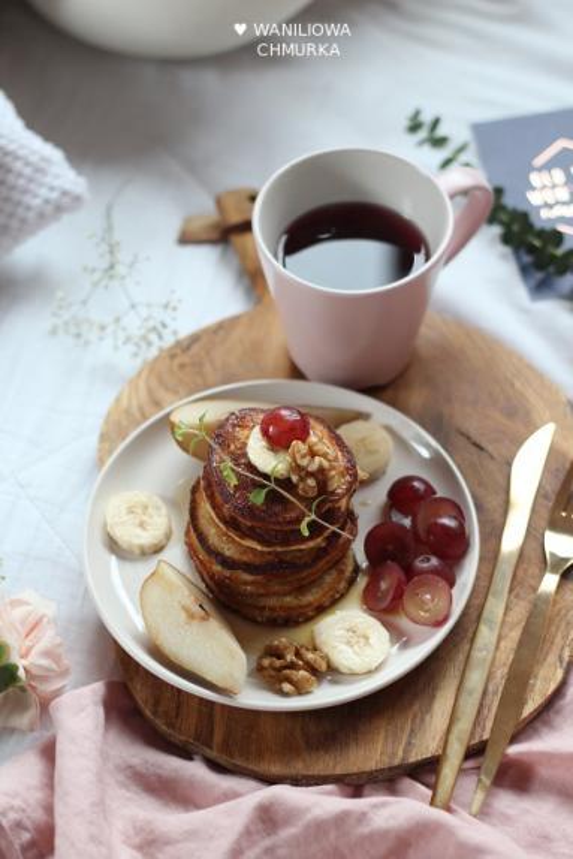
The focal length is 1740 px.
**Question:** Tell me if the white ceramic plate would slide into a 42 cm opening without touching the sides. True or false?
**Answer:** True.

**Question:** Tell me if the pink ceramic mug would slide into a 4.9 cm opening without touching the sides. True or false?
**Answer:** False.

**Question:** How far back from the lens is the white ceramic plate?
**Answer:** 84.9 cm.

